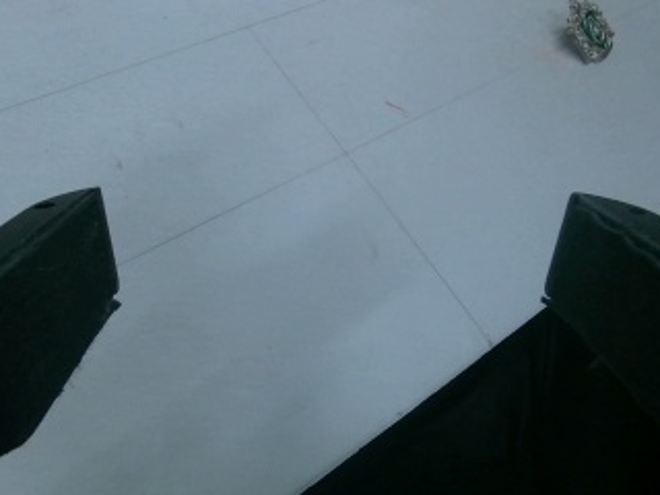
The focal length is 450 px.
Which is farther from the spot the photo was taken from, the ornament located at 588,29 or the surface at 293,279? ornament located at 588,29
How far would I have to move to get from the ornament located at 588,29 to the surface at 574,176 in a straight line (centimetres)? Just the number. 10.1
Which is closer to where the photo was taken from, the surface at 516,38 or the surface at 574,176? surface at 574,176
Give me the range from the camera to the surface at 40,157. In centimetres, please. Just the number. 17.9
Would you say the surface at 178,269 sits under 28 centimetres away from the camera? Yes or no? yes
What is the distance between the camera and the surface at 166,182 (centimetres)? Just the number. 18.7
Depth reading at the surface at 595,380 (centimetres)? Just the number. 18.7
